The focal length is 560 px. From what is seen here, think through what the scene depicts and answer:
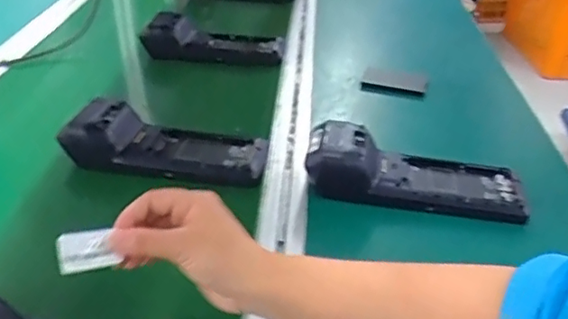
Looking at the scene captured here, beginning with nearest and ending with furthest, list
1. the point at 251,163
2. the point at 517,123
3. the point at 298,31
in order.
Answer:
1. the point at 251,163
2. the point at 517,123
3. the point at 298,31

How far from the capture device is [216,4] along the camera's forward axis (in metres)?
1.123

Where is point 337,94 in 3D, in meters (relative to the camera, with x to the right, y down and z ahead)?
(0.074, -0.090, 0.771)

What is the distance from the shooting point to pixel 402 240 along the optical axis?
560mm

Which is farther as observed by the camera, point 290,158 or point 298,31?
point 298,31

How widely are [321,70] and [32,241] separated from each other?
46.2 centimetres

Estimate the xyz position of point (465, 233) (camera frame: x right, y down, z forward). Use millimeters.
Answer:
(178, 73, 547)

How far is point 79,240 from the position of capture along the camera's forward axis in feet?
1.237

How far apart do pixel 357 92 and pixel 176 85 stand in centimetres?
29.6

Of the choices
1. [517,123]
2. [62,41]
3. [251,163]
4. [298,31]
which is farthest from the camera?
[298,31]

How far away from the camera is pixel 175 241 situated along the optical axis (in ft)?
1.219

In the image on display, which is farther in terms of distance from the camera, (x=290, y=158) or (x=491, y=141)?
(x=491, y=141)

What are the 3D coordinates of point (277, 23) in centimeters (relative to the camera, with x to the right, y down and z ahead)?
(-1.3, -26.4, 108.8)

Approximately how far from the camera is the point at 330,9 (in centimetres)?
125.1

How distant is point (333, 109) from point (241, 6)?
1.519 feet

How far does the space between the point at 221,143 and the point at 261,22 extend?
1.738 feet

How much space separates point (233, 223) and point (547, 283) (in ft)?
0.668

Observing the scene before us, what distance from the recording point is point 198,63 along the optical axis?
84.9 cm

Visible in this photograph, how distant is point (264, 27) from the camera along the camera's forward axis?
111.0 centimetres

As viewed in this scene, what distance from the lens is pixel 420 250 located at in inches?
22.10

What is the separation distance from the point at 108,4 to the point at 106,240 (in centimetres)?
99.3

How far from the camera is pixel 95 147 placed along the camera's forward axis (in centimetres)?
59.8
